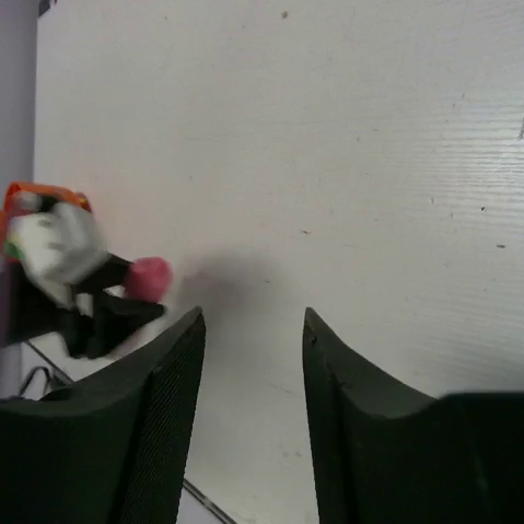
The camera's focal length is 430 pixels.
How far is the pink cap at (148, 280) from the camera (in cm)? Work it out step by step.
Actual size ~ 4.3 cm
Opposite edges: (144, 300), (153, 257)
Size in pixels = sqrt((153 - 144)**2 + (300 - 257)**2) = 44 px
Depth = focal length * actual size / size in pixels = 430 * 4.3 / 44 = 42.0 cm
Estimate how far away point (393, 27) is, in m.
0.29
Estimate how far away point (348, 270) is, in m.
0.33
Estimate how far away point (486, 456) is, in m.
0.03
